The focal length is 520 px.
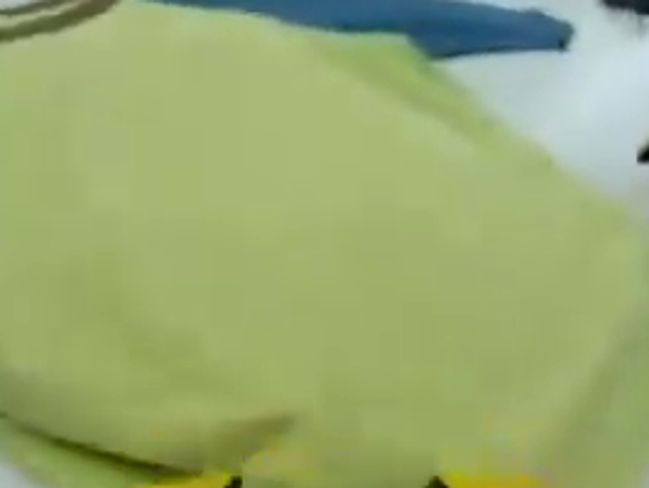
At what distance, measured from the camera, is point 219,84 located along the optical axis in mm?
260

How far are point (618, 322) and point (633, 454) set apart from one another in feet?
0.218

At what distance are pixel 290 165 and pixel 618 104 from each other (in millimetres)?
339

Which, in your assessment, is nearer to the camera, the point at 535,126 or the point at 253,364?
the point at 253,364

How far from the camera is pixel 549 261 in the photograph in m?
0.225

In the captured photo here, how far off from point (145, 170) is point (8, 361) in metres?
0.098

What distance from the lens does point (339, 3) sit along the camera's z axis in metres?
0.379

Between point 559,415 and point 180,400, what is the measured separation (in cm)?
13.1

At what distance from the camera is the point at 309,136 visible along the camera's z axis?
245 millimetres

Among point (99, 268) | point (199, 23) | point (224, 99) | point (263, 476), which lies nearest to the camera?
point (263, 476)

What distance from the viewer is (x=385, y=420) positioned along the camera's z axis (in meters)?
0.154

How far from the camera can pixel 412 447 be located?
150 millimetres

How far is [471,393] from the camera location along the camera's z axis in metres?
0.167

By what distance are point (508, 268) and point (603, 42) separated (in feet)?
1.610

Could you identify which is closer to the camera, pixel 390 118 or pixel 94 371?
pixel 94 371

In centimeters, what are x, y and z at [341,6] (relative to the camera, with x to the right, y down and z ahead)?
(1.3, -18.5, 37.7)

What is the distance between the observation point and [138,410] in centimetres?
13.8

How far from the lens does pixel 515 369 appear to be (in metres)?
0.178

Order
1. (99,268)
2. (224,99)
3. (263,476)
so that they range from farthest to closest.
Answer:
(224,99) → (99,268) → (263,476)

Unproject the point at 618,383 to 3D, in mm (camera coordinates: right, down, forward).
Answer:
(120, 57, 183)

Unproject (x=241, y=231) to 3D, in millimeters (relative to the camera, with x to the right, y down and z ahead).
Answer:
(-31, -5, 194)

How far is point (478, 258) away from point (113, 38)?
0.778 feet

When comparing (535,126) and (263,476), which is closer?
(263,476)
